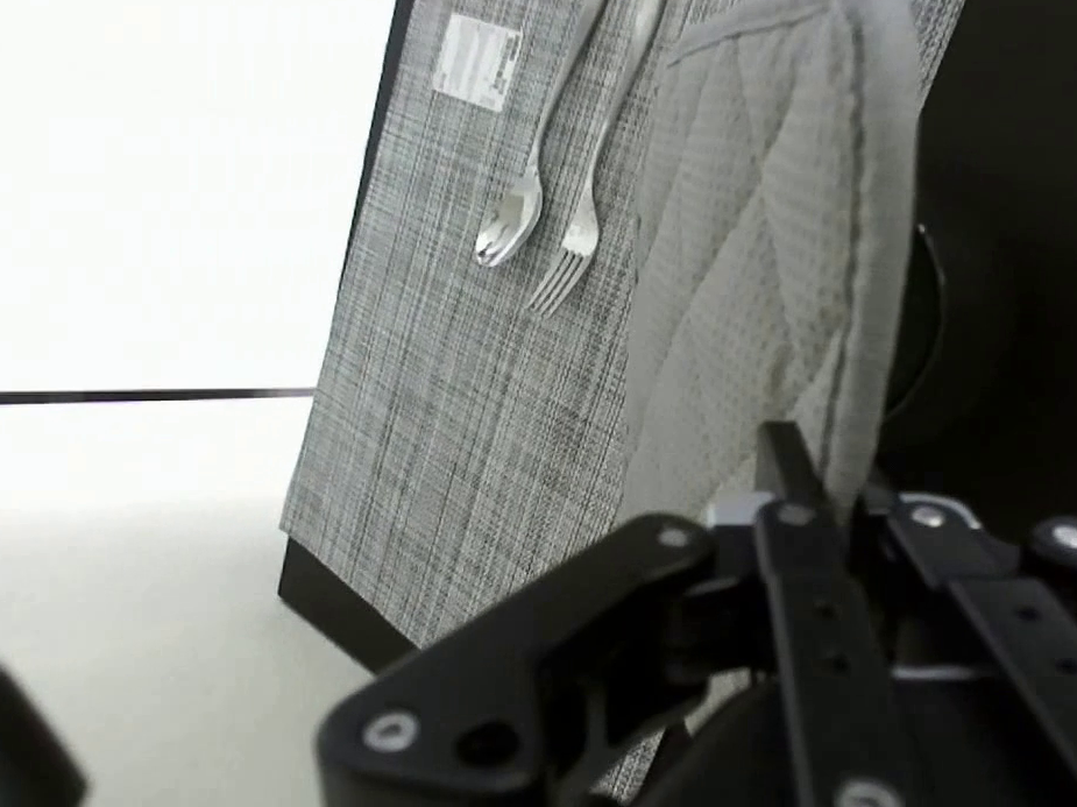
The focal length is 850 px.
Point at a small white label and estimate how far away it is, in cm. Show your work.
Position in the image: (482, 45)
Opposite edges: (465, 100), (488, 23)
Size in pixels = √((488 − 465)² + (100 − 23)²) = 80 px
Real size ≈ 4.5 cm
Depth = focal length × real size / size in pixels = 850 × 4.5 / 80 = 47.8 cm
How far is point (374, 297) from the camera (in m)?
0.558
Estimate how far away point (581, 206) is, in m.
0.457
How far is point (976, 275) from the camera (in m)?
0.270
